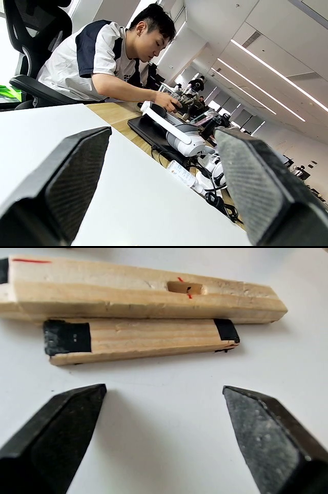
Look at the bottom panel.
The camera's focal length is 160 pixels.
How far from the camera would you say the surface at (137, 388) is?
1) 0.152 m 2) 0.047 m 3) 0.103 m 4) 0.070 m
3
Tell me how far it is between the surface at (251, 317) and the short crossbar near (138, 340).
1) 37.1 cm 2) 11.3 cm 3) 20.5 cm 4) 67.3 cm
2
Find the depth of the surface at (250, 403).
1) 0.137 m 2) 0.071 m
2
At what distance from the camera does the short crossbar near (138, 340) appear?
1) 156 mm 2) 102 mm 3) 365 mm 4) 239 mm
2
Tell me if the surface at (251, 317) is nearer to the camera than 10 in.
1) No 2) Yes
2
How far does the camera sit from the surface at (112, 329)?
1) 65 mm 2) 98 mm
2
